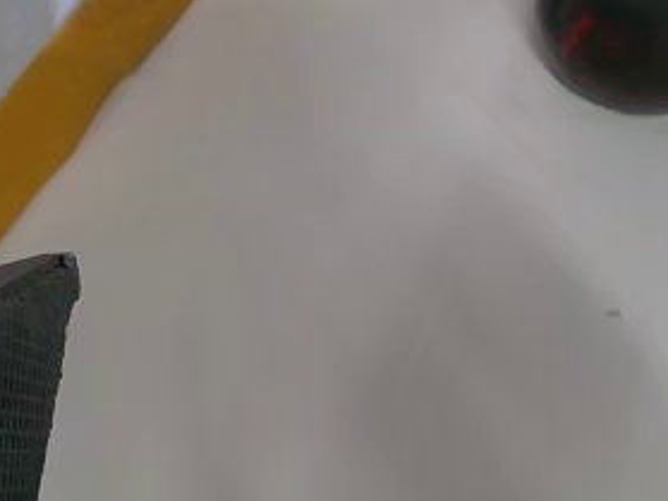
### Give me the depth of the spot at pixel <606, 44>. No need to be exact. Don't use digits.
twenty-two centimetres

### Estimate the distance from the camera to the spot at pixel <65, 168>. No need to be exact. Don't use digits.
twenty-six centimetres

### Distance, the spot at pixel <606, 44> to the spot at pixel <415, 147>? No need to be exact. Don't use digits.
five centimetres

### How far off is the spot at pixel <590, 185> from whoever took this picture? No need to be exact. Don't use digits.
twenty-three centimetres

